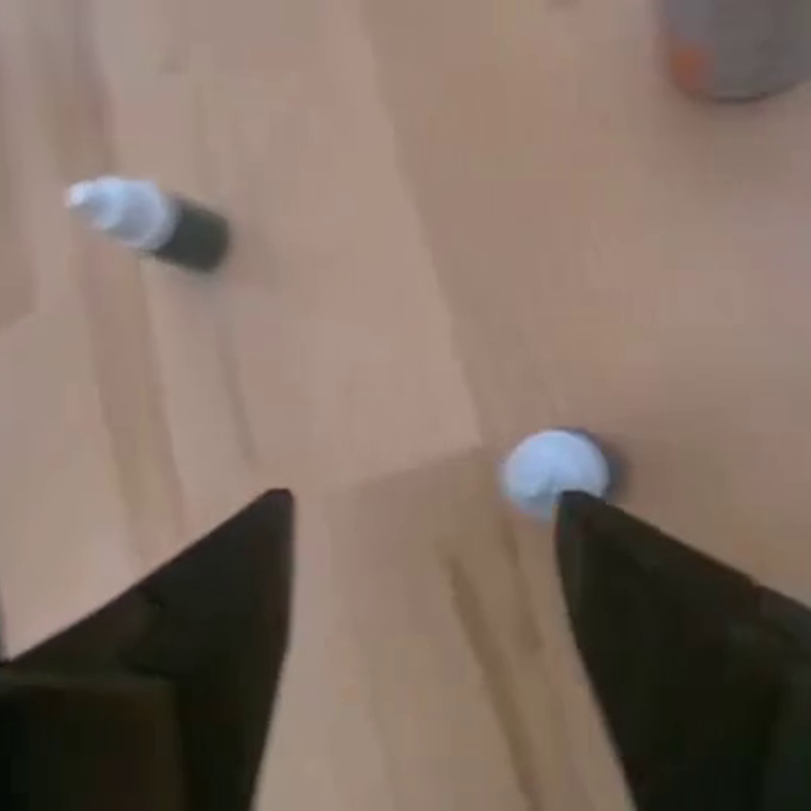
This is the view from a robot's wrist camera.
1. If you want to line up with the small bottle at 179,233, is it a left or a right move?
Left.
2. am I lined up on the white cap at 129,210 to within 5 centimetres
Reply YES or NO.
NO.
3. How far in front of the tool tip does the white cap at 129,210 sit along the gripper's axis, ignoring sideways offset? No need to be exact.
10 centimetres.
4. Need depth of the small bottle at 179,233 from the camera. No need to be exact.
20 centimetres.
